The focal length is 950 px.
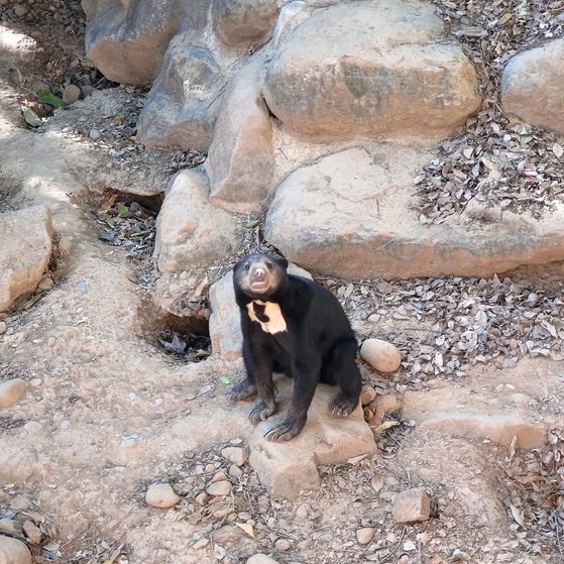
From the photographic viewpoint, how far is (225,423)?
5595 millimetres

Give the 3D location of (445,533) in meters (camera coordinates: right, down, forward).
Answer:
(0.85, 1.30, 4.91)

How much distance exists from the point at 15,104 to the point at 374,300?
4.35 m

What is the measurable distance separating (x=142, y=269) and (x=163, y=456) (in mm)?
2039

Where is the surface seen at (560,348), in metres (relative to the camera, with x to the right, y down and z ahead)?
(1.72, 0.41, 5.85)

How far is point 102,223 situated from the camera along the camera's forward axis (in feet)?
25.1

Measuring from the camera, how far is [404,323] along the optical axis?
6196 millimetres

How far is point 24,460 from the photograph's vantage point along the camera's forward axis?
5.44 m

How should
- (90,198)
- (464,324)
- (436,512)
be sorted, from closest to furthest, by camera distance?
1. (436,512)
2. (464,324)
3. (90,198)

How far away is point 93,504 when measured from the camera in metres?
5.24

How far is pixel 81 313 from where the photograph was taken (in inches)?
256

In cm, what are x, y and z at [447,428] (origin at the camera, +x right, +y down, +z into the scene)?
(95, 84, 546)

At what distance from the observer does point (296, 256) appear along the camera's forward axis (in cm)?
656

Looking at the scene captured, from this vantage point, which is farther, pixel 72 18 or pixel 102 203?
pixel 72 18

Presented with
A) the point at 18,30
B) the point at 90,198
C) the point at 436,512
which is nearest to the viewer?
the point at 436,512

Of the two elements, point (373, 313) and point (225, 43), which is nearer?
point (373, 313)

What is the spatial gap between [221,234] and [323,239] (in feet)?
3.02

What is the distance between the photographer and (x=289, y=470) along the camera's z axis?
16.9ft

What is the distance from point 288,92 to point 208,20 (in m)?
1.63

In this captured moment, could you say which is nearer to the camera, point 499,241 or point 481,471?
point 481,471

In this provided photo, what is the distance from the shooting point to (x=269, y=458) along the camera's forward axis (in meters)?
5.21

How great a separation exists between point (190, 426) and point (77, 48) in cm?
552

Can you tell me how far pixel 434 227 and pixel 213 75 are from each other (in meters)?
2.62
